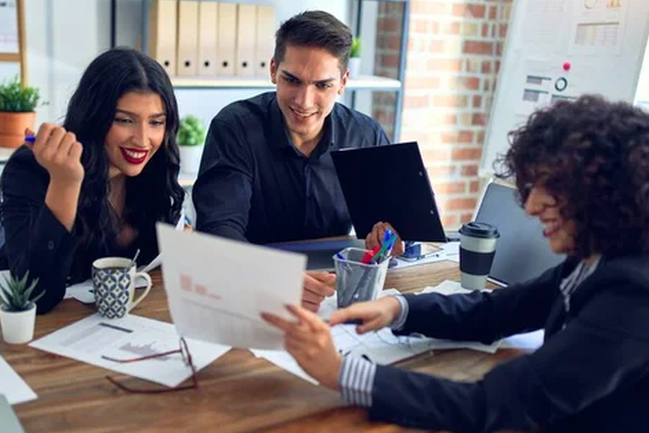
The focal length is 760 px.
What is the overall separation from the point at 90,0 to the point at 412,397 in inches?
103

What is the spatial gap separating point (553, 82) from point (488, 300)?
6.38 ft

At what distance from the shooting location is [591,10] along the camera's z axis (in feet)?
9.54

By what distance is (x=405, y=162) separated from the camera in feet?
5.47

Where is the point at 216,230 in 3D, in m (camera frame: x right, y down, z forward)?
(-0.26, 0.03, 1.80)

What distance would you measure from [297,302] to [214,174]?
3.61ft

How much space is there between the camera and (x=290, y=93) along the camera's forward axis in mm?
2042

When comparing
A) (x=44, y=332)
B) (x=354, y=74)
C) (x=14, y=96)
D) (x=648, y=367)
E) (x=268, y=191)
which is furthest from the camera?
(x=354, y=74)

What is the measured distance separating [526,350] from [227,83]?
2.07 meters

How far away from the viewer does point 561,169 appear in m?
1.07

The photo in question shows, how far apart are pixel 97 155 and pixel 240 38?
1741mm

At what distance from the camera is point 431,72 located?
3706mm

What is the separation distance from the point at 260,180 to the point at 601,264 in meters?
1.20

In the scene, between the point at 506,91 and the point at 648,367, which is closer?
the point at 648,367

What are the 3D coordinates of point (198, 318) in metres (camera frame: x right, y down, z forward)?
(-0.18, 0.14, 1.07)

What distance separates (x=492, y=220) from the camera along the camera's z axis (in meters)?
1.85

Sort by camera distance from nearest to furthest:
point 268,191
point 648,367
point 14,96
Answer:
1. point 648,367
2. point 268,191
3. point 14,96

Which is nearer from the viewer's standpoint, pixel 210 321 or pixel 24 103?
pixel 210 321

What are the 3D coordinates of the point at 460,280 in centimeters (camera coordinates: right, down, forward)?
(30, 14, 167)

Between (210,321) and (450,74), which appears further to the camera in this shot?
(450,74)

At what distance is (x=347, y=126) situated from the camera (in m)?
2.25

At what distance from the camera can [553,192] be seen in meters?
1.10

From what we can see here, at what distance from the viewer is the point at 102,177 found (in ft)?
5.42
